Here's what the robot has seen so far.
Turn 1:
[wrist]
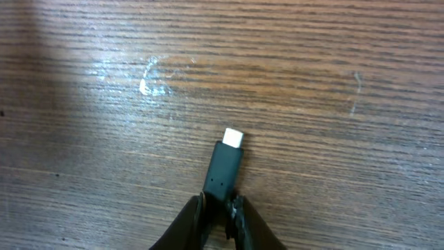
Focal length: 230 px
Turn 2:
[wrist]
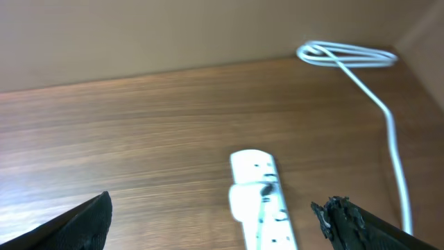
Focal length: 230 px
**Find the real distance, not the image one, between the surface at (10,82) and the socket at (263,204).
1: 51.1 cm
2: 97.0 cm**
1

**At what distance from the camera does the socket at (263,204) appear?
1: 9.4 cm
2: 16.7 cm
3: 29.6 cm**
3

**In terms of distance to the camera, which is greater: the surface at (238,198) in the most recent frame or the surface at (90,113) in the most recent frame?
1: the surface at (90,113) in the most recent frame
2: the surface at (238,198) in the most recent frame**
1

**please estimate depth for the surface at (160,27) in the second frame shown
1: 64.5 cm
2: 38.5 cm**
2

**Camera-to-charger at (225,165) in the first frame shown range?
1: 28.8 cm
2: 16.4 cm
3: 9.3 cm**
3

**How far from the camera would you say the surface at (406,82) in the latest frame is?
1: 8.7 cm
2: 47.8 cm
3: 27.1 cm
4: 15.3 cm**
2

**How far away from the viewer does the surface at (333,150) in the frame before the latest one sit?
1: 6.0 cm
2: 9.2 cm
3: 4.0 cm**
2

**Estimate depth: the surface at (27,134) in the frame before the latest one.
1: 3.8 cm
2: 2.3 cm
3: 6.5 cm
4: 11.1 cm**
4

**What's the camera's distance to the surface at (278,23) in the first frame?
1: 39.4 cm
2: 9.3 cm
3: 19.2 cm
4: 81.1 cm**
2

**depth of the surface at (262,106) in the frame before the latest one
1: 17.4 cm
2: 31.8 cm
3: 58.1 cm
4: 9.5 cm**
4

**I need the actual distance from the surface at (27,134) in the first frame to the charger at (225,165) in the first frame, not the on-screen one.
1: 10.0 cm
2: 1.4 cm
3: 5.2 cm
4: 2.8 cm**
1

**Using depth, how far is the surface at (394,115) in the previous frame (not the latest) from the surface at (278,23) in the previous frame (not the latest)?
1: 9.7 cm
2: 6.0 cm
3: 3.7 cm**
2

